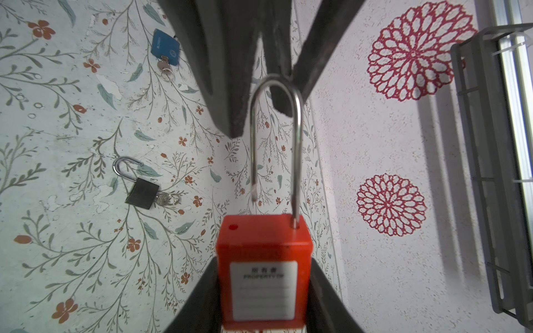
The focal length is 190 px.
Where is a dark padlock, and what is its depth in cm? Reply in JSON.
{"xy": [141, 193], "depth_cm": 23.8}
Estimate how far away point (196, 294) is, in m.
0.068
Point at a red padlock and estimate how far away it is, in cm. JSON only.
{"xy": [264, 239], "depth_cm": 7.2}
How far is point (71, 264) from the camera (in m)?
0.196
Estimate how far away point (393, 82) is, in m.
0.503
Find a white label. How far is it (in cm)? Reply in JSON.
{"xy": [264, 290], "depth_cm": 7.5}
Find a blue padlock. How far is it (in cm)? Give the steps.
Location: (164, 47)
Opposite edges: (161, 58), (172, 37)
Size in pixels = √((172 − 161)² + (58 − 37)²) = 24 px
Physical size ≈ 3.8 cm
Distance = focal length × physical size ÷ size in pixels = 190 × 3.8 ÷ 24 = 30.1 cm
